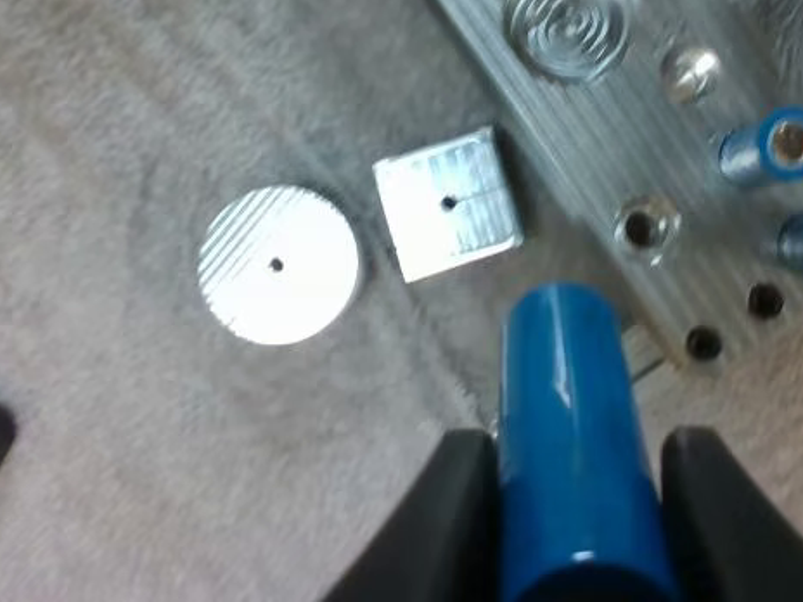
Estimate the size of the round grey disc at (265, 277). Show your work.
Real size ≈ 5.1 cm
Opposite edges: (221, 322), (335, 208)
Size in the image = √((335 − 221)² + (322 − 208)²) = 161 px
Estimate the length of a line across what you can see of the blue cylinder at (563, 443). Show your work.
Real size ≈ 1.5 cm
Opposite edges: (499, 444), (642, 442)
Size in the image = √((642 − 499)² + (444 − 442)²) = 143 px
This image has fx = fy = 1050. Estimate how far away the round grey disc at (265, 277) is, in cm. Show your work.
Depth = focal length × real size ÷ size in the image = 1050 × 5.1 ÷ 161 = 33.3 cm
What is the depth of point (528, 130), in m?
0.313
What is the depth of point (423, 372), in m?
0.366
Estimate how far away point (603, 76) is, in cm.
31.3
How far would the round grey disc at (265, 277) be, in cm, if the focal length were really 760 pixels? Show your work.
Depth = focal length × real size ÷ size in the image = 760 × 5.1 ÷ 161 = 24.1 cm
